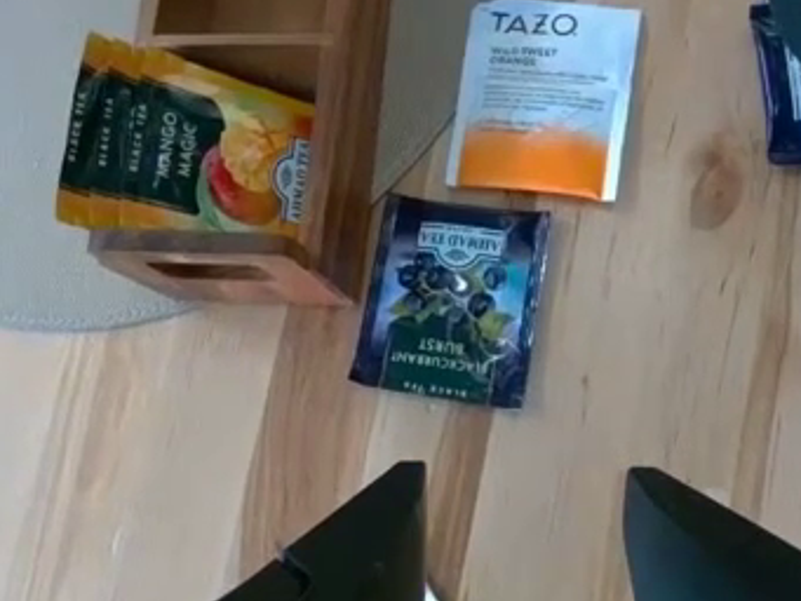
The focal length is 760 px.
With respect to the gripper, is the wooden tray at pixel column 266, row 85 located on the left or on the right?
Left

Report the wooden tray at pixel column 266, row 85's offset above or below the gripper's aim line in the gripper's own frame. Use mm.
Up: 60 millimetres

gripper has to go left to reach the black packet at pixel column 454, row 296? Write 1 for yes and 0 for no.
1

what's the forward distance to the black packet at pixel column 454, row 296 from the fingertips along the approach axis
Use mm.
187 millimetres

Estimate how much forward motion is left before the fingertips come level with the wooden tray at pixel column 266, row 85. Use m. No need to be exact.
0.20 metres

